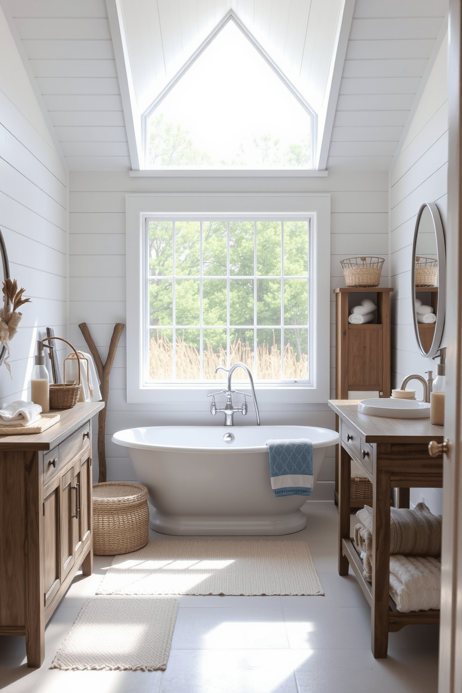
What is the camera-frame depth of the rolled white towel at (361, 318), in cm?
419.1
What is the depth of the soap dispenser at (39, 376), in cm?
279.7
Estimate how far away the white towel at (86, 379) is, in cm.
352.7
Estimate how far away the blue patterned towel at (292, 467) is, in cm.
354.5
